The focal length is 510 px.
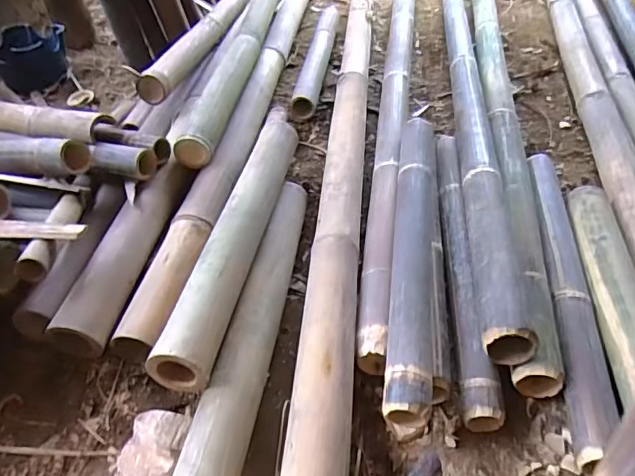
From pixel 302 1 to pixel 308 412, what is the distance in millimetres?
1495

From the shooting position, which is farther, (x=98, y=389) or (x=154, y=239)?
(x=154, y=239)

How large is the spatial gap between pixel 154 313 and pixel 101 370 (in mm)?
124

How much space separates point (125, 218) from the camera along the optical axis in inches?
36.17

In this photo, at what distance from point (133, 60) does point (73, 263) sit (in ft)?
2.836

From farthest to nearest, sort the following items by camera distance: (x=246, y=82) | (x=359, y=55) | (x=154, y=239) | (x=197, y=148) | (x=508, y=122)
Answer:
(x=359, y=55)
(x=246, y=82)
(x=508, y=122)
(x=197, y=148)
(x=154, y=239)

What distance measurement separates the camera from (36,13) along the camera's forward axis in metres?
1.747

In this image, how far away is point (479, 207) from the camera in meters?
0.873

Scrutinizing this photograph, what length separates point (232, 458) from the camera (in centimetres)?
61.4

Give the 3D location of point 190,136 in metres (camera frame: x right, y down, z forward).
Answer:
(-0.254, -0.204, 1.021)

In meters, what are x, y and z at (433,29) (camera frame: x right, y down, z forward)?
(0.381, -0.684, 1.669)

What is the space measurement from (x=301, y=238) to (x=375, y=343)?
324 mm

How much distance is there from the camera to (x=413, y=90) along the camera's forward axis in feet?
4.581

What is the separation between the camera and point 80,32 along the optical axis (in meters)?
1.681

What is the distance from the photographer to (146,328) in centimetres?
78.9

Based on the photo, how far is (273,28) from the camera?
1.576m

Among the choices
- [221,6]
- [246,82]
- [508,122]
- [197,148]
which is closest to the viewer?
[197,148]

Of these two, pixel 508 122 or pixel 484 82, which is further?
pixel 484 82

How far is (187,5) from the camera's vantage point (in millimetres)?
1523

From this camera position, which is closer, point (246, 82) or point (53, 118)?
point (53, 118)

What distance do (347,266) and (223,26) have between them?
3.281 feet

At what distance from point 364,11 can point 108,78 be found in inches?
32.96

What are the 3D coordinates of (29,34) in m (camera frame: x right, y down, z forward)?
(-0.867, -0.613, 1.530)
